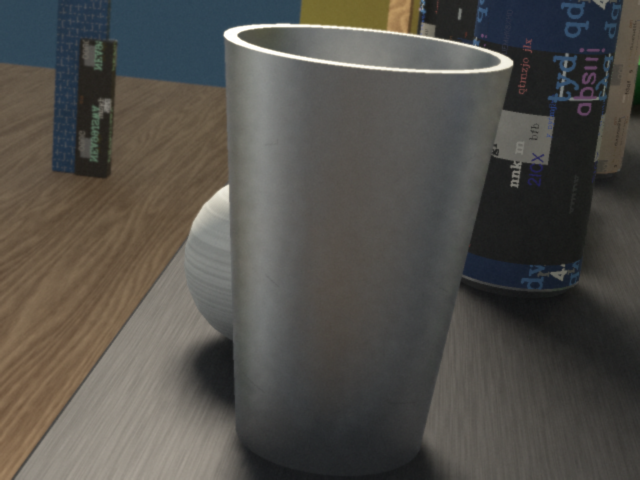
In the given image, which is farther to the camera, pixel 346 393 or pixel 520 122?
pixel 520 122

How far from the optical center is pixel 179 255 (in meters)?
0.51

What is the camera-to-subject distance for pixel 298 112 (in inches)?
11.96

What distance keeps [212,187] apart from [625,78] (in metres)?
3.01

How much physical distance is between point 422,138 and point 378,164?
12mm

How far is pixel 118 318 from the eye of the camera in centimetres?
258.4

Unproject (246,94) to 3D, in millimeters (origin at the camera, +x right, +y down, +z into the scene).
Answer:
(-18, -35, 314)

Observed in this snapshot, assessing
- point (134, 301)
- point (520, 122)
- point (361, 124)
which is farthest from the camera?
point (134, 301)

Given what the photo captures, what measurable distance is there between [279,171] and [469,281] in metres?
0.20

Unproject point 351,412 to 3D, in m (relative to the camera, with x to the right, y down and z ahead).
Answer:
(0.008, 0.044, 0.329)

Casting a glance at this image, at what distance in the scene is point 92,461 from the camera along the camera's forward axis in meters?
0.33

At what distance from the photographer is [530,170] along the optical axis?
477mm

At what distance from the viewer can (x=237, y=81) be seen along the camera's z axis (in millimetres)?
317

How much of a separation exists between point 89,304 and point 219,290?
229.9 centimetres

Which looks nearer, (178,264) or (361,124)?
(361,124)

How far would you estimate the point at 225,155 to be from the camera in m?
4.07

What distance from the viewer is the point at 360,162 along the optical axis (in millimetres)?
304
